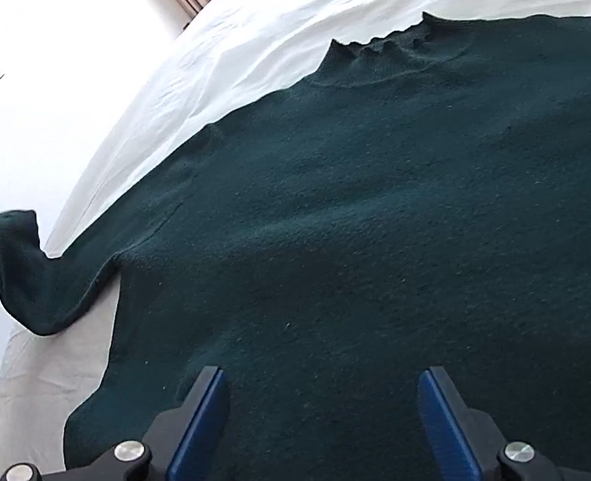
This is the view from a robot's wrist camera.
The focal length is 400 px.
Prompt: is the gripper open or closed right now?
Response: it's open, with a wide gap between the two fingers.

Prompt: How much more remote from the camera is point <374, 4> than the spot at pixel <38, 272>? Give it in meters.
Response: 0.081 metres

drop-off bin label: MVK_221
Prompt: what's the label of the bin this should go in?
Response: the bin label is MVK_221.

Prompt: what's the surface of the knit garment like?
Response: it looks a bit fuzzy, with little pale specks of lint or pilling scattered over it.

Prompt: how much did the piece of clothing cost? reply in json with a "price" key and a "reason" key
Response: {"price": null, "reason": "can't tell the price from a photo"}

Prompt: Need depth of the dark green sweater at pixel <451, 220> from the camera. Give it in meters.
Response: 0.184 metres

